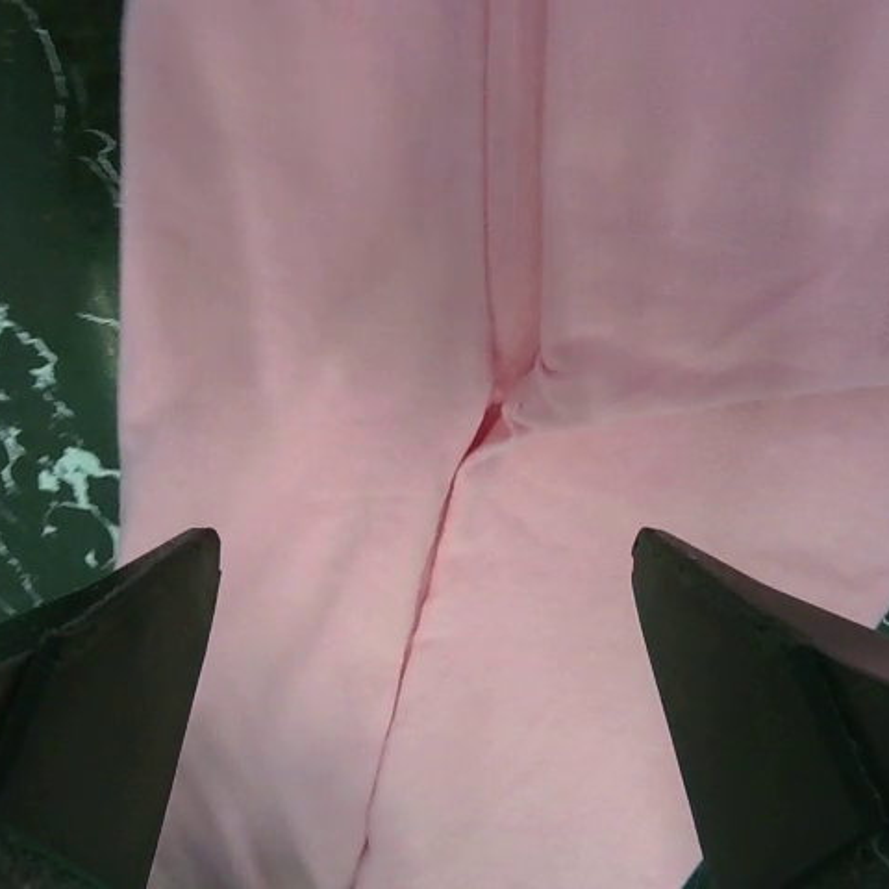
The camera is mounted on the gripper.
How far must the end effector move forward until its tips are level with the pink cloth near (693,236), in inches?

Approximately 2.4 in.

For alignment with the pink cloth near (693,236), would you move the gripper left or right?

Right.

